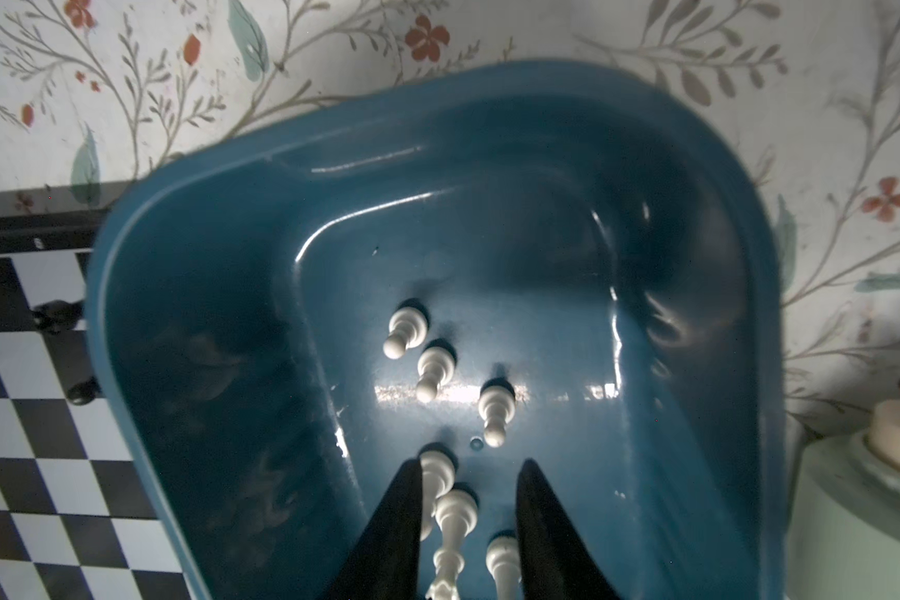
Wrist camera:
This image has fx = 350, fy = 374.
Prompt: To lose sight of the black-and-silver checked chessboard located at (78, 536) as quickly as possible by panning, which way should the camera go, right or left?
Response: right

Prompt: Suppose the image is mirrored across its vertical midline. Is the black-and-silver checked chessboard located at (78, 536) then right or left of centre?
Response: right

